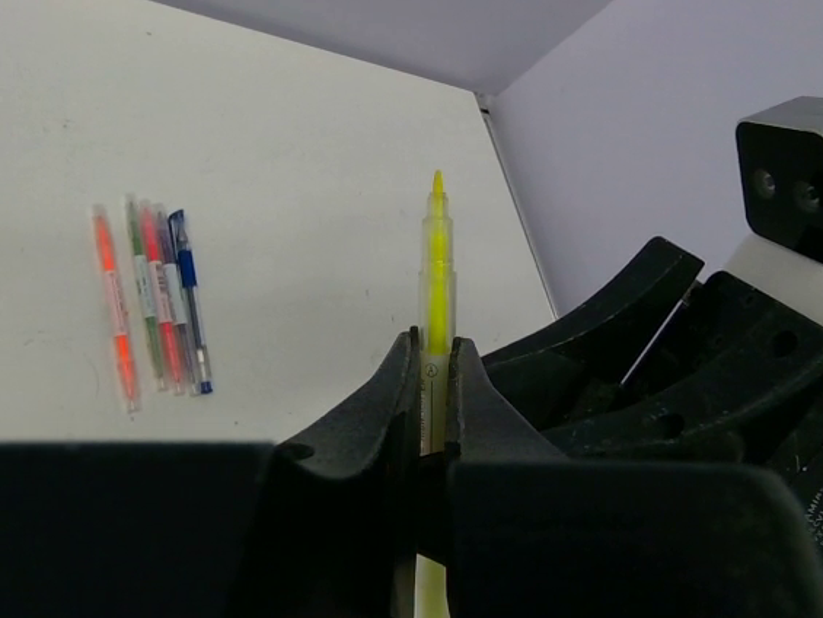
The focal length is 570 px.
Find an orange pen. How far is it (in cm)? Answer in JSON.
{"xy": [102, 226], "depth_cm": 41.5}
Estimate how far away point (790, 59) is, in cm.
61.4
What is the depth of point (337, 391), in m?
0.50
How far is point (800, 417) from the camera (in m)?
0.13
